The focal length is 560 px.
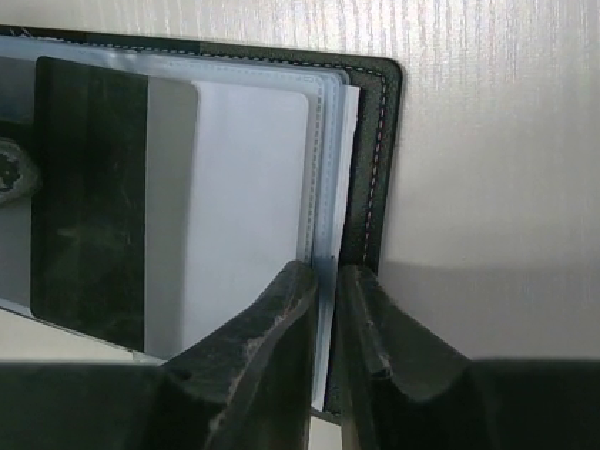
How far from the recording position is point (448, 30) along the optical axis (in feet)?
0.43

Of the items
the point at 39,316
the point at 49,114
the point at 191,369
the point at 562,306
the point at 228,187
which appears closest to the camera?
the point at 191,369

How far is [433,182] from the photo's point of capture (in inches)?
5.51

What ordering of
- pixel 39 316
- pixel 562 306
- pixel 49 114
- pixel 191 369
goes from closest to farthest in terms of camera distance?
pixel 191 369 → pixel 562 306 → pixel 49 114 → pixel 39 316

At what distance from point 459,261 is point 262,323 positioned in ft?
0.21

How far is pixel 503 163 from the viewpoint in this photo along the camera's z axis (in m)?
0.13

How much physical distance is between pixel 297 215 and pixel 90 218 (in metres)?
0.07

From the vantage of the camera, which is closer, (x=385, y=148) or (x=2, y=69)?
(x=385, y=148)

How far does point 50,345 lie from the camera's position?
0.694 ft

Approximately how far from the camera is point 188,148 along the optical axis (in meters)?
0.16

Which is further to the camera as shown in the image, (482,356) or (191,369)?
(482,356)

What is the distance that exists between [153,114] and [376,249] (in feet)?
0.24

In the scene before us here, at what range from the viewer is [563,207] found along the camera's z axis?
0.13 m

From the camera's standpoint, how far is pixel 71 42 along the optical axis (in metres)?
0.17

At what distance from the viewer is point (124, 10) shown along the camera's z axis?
0.17 m

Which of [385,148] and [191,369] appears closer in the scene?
[191,369]

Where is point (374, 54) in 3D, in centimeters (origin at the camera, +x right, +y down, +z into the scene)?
(1.9, -4.3, 13.9)

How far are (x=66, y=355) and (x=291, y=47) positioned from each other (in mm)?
139

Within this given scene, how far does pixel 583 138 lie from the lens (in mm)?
123

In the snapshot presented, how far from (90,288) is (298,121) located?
0.09m

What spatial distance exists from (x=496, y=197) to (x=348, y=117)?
4.2 cm

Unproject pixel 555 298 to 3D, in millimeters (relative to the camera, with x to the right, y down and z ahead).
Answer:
(63, 18, 133)

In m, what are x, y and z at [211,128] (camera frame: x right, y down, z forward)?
(-0.024, -0.027, 0.155)
